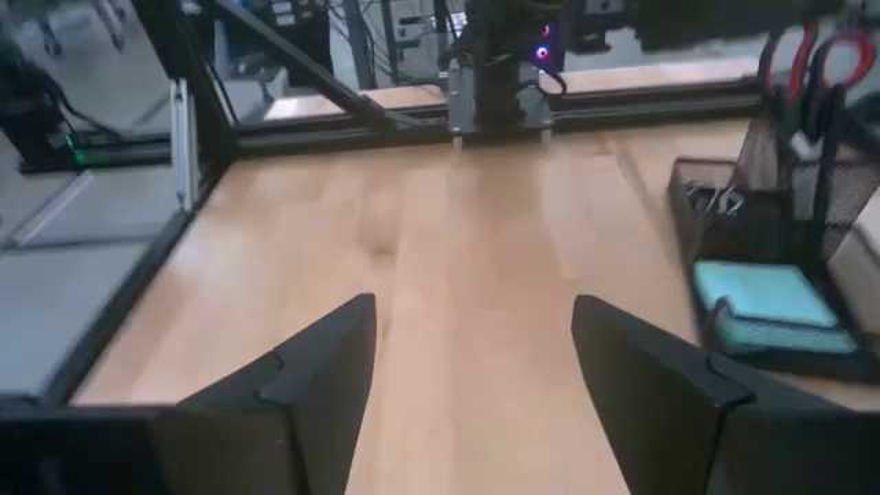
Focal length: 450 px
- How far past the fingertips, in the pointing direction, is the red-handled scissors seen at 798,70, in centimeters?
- The red-handled scissors seen at 798,70: 27 centimeters.
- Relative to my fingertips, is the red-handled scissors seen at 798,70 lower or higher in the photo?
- The red-handled scissors seen at 798,70 is higher in the photo.
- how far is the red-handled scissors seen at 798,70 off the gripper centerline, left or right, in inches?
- 11 inches right to line up with the red-handled scissors seen at 798,70.
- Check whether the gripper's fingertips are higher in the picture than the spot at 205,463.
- Yes.
